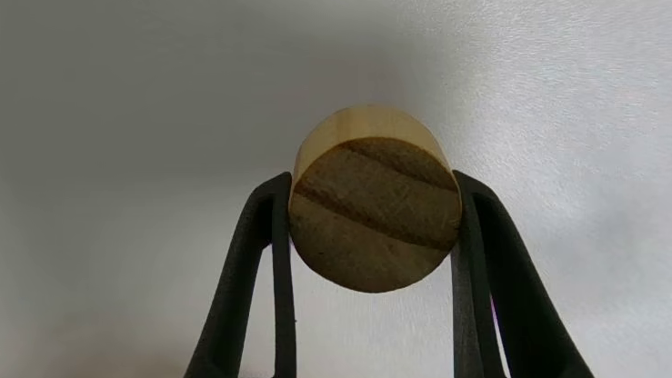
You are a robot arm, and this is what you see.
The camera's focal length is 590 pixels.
Prompt: What is the distance between point 264,113 and point 160,127, measured point to point in millimeters? Roughly is fine.
Response: 29 mm

Prompt: Guess how far point 160,127 is from the lens. In millimeters, please. Roughly is fine.
Response: 158 mm

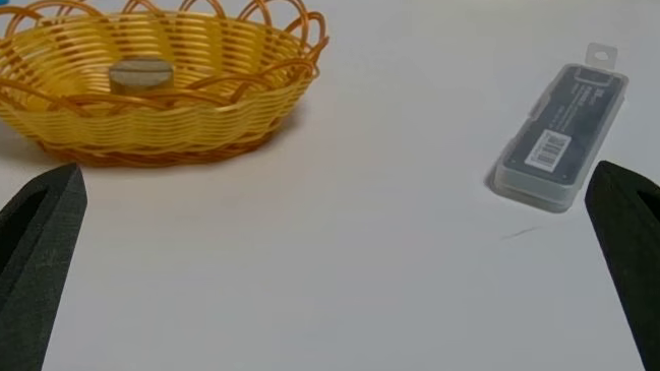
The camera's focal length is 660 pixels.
Prompt: What is the distance between point 10,98 and point 135,268, measured point to point in millimeters? Roughly is fine.
Response: 106 mm

Prompt: Guess how far point 165,245 is from the lens. In millimeters, please. Roughly is fine.
Response: 276 mm

